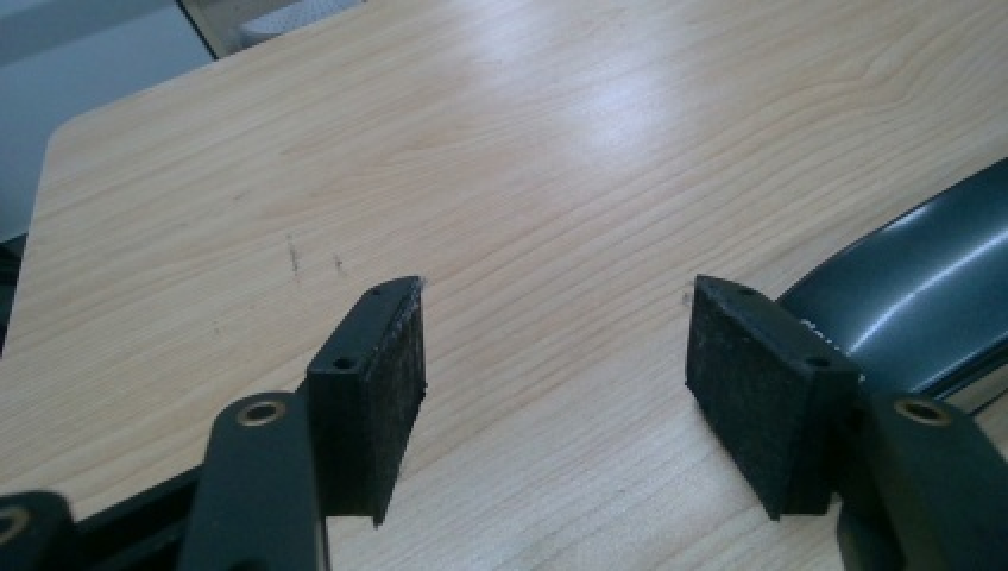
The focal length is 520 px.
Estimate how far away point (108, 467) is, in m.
0.207
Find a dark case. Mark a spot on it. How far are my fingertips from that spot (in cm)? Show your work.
Where the fingertips would meet: at (549, 319), depth ≈ 11.4 cm
Dark case: at (940, 286), depth ≈ 14.1 cm
Ahead = object depth - fingertip depth = 14.1 - 11.4 = 2.7 cm
Right of the fingertips ≈ 11.0 cm
Down from the fingertips ≈ -0.7 cm
Distance = √(ahead² + right² + down²) = √(2.7² + 11.0² + (-0.7)²) = 11.3 cm
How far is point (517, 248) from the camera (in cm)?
24.1
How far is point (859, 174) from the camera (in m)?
0.231
